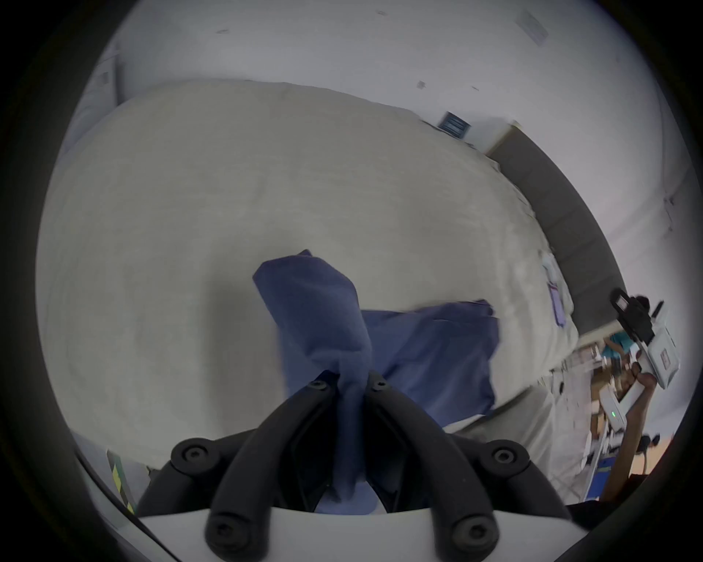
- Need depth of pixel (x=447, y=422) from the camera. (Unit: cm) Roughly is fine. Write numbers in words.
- twenty-four centimetres
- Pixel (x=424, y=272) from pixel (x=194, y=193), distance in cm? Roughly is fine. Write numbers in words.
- forty centimetres
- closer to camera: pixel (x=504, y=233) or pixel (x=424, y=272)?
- pixel (x=424, y=272)
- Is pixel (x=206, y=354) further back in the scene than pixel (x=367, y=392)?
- yes
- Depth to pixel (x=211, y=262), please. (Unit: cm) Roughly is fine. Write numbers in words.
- twenty-two centimetres
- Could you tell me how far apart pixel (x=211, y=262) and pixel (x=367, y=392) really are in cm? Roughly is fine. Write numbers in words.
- twenty-four centimetres
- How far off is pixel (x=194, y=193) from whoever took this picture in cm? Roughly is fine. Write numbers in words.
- twenty-four centimetres
